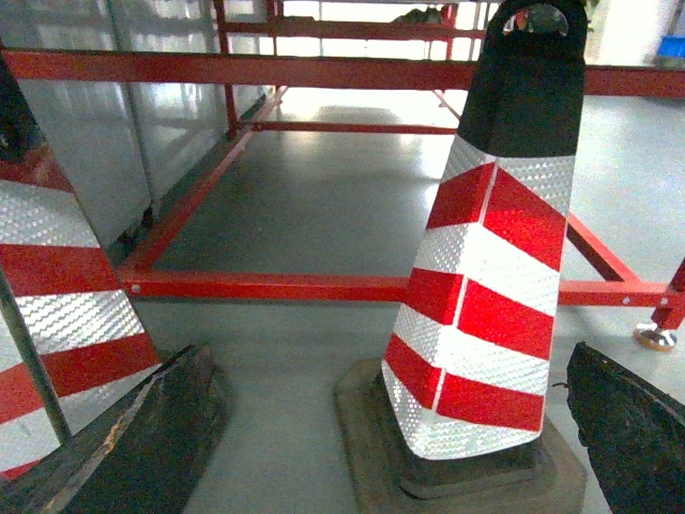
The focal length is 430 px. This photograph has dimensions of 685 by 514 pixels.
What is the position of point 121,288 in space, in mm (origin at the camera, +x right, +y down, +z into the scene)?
(-299, 26, 556)

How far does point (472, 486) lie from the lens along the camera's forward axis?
0.617 m

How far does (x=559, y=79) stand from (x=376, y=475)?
565 mm

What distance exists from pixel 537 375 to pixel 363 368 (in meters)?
0.350

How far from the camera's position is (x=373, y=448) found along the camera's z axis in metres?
0.680

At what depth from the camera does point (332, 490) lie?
0.641 m

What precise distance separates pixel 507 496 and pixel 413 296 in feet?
1.040

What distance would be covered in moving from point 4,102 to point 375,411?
633mm

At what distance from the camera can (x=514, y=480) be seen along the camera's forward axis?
2.060 ft

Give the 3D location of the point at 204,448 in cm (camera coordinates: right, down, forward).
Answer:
(-21.8, 26.5, 63.5)

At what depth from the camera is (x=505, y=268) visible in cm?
47.7

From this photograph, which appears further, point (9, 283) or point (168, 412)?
point (9, 283)

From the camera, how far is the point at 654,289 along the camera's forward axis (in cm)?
88.0

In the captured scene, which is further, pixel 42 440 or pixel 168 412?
pixel 42 440

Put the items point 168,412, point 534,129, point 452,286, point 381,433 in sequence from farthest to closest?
1. point 381,433
2. point 452,286
3. point 534,129
4. point 168,412

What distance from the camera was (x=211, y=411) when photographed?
0.670 metres

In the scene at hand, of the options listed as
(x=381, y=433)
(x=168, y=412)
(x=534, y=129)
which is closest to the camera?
(x=168, y=412)

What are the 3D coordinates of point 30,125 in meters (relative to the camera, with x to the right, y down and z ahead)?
(-0.325, -0.145, 0.433)

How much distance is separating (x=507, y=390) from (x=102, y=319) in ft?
1.695

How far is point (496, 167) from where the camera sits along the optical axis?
430mm

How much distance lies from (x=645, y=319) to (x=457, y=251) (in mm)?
802

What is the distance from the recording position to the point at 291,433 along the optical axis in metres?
0.724
